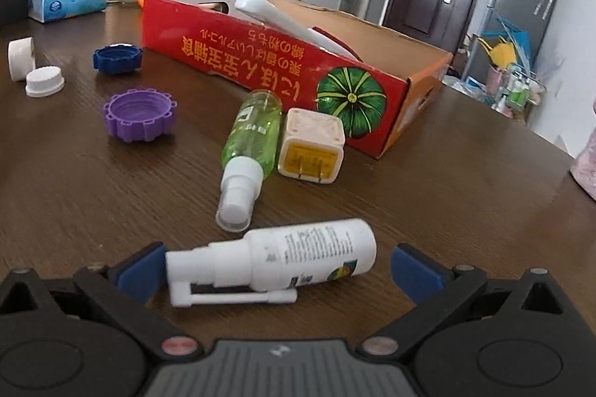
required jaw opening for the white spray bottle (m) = 0.035
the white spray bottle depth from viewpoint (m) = 0.141
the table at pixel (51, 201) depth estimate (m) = 0.166
